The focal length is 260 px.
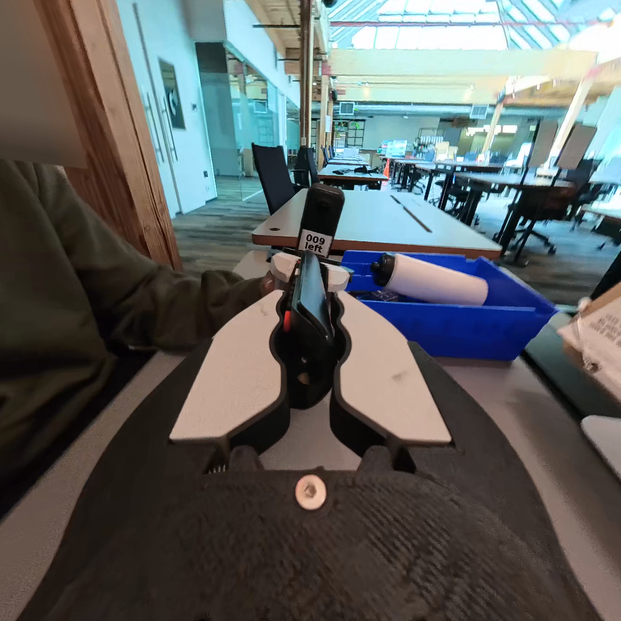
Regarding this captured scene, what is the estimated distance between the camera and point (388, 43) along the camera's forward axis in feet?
16.042

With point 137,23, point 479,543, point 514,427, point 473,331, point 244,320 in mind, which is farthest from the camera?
point 137,23

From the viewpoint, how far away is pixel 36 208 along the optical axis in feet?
0.992

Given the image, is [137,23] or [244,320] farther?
[137,23]

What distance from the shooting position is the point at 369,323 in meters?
0.102

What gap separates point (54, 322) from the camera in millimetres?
320

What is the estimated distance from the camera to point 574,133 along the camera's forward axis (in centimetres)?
213.8

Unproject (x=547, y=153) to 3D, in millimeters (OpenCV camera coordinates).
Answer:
(2007, -1332, 2211)

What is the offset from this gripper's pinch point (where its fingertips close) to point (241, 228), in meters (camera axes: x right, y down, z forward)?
(-0.983, -1.154, 3.564)

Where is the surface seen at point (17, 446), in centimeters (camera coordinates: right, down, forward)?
(-29.9, 13.9, 26.6)

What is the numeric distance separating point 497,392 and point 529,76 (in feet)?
23.766

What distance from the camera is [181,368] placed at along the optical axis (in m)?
0.082

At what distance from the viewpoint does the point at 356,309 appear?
11.2 centimetres

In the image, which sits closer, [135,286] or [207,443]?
[207,443]

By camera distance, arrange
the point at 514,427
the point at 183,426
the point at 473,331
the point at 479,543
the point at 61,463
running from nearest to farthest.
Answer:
the point at 479,543 → the point at 183,426 → the point at 61,463 → the point at 514,427 → the point at 473,331

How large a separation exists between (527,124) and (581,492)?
718.5cm

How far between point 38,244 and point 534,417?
642mm

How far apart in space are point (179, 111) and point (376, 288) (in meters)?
5.043

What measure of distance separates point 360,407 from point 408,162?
5925 mm

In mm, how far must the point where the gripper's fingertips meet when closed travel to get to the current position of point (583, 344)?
320

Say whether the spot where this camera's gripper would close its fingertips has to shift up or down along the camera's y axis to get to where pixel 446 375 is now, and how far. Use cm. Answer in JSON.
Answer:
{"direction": "down", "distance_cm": 2.8}

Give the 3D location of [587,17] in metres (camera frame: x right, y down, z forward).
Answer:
(3.682, -3.902, 3.467)

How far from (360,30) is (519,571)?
7181 millimetres

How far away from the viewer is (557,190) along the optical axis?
263.5 cm

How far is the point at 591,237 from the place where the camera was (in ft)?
12.273

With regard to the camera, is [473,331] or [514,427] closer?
[514,427]

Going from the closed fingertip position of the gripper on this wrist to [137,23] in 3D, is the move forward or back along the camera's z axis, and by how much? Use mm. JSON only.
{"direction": "forward", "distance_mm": 2934}
